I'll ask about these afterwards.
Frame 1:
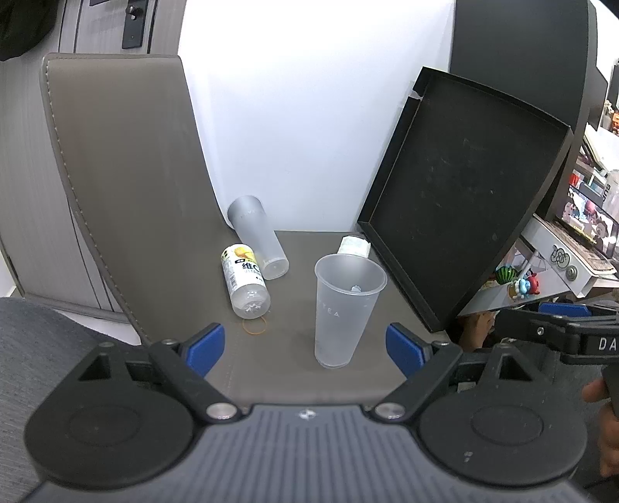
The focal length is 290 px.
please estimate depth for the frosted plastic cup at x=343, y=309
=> Roughly 35.6 cm.
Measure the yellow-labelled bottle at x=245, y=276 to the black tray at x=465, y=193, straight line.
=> Roughly 38.5 cm.
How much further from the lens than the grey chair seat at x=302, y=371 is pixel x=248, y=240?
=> Roughly 16.5 cm.
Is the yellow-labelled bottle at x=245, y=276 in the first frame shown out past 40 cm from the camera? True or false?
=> True.
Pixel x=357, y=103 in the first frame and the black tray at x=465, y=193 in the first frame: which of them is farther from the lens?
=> Pixel x=357, y=103 in the first frame.
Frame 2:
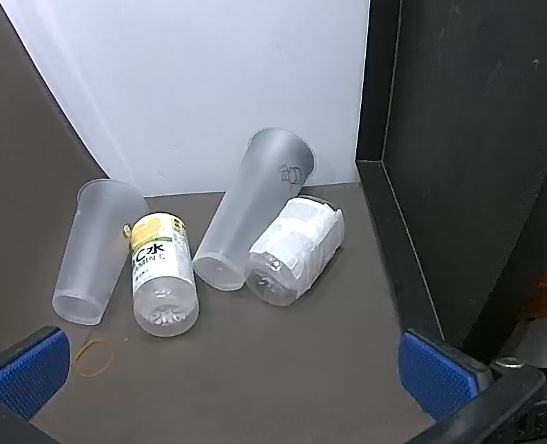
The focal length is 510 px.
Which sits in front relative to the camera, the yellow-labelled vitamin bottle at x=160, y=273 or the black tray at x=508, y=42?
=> The black tray.
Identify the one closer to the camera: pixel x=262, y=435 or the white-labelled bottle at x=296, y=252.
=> Pixel x=262, y=435.
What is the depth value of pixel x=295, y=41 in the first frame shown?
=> Roughly 44.0 cm.
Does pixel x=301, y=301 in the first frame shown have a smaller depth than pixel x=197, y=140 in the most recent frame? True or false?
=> True.
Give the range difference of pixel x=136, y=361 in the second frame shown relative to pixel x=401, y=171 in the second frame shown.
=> Roughly -8.9 cm.
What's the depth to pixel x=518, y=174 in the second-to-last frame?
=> Roughly 32.0 cm.
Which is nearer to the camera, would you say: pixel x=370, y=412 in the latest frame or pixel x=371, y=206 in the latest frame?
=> Pixel x=370, y=412 in the latest frame.
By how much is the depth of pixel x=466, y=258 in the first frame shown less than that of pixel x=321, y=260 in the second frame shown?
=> 7.2 cm.
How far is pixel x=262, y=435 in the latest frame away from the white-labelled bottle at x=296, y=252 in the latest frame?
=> Roughly 16.1 cm.
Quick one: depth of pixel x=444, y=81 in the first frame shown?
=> Roughly 44.7 cm.
